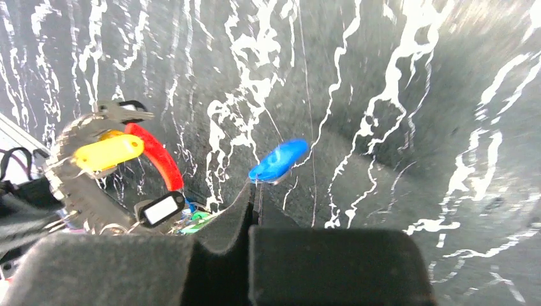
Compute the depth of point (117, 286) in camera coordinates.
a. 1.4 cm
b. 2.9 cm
b
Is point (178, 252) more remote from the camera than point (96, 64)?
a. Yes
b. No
b
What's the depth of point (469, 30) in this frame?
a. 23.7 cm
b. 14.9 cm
b
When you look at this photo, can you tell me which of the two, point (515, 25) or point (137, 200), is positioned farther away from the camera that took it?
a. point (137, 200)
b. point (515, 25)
a
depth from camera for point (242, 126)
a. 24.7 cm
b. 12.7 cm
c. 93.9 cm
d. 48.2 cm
a
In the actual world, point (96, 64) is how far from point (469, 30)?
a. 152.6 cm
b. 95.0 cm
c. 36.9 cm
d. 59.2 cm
c
